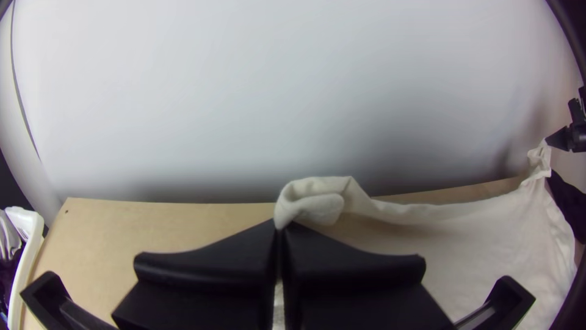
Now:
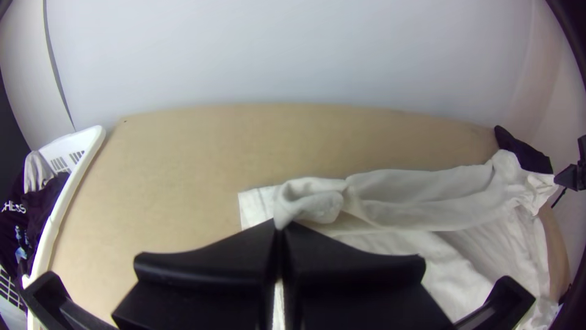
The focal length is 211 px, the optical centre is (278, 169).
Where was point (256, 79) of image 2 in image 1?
[264, 138]
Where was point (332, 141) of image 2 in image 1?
hidden
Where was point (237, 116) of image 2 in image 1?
hidden
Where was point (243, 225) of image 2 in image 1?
out of view
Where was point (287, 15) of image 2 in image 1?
[316, 19]
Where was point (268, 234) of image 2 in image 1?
on the gripper
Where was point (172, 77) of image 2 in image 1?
[133, 133]
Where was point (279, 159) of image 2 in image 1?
out of view
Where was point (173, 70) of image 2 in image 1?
[132, 123]
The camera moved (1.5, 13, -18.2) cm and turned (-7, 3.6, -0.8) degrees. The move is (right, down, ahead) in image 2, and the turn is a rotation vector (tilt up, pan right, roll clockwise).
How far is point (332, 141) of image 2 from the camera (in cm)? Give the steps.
Match in image 1: hidden, so can't triangulate
Depth ≈ 30.6 cm
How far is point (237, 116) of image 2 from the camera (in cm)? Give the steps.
Match in image 1: hidden, so can't triangulate
Depth ≈ 34.3 cm
